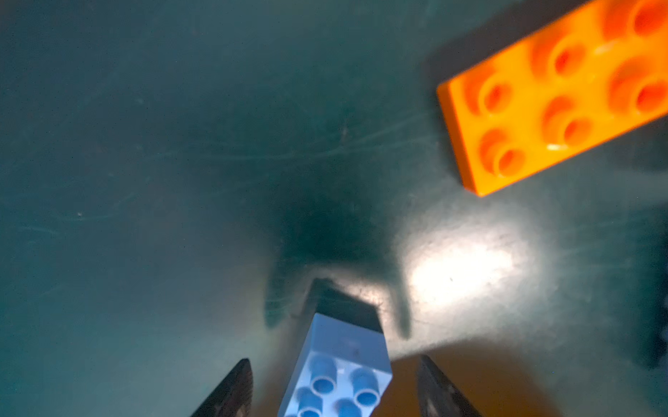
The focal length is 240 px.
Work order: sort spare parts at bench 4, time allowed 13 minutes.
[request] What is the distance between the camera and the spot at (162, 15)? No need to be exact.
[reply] 71 millimetres.
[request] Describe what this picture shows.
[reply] An orange toy brick and a light-blue toy brick lie on a dark, shiny surface, with dark gripper tips on either side of the blue one.
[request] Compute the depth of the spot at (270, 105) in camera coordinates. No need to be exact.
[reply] 76 millimetres.
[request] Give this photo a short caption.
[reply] Orange and light-blue toy bricks
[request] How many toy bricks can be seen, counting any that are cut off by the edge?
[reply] Two
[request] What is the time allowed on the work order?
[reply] The time allowed is 13 minutes.
